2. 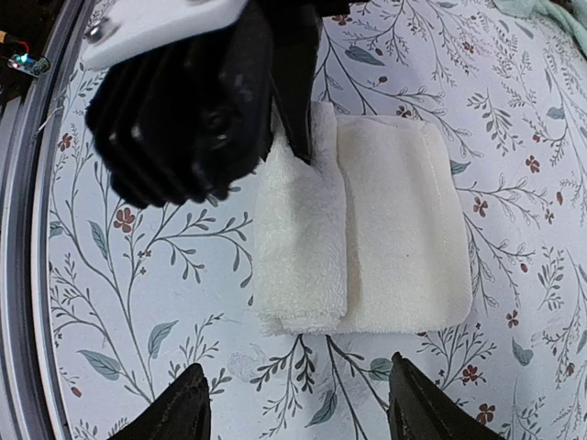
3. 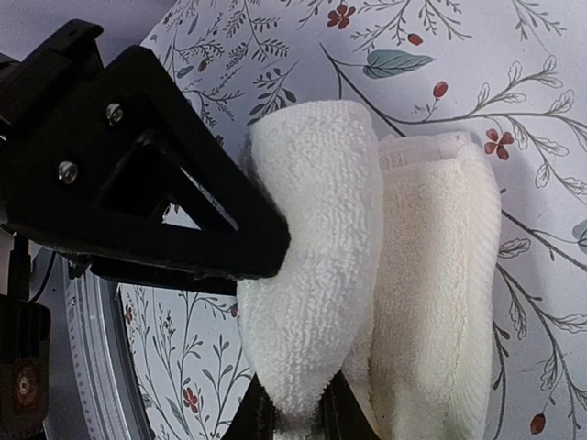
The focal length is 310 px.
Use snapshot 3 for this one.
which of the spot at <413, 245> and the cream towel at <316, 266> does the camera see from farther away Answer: spot at <413, 245>
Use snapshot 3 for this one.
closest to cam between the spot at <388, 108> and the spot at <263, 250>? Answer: spot at <263, 250>
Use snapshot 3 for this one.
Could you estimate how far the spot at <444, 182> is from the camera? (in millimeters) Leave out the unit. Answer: 102
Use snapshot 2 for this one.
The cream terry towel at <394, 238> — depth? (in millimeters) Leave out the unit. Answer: 161
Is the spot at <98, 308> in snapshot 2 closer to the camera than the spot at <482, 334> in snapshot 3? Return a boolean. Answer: false
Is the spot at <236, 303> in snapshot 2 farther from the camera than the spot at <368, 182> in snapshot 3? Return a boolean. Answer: true
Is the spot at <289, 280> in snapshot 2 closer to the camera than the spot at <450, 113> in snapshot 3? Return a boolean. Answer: false
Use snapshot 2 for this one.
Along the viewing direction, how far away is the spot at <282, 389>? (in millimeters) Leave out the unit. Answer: 158
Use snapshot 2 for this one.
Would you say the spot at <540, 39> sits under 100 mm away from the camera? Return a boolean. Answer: false
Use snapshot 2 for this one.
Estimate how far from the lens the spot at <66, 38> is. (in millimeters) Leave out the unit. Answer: 220
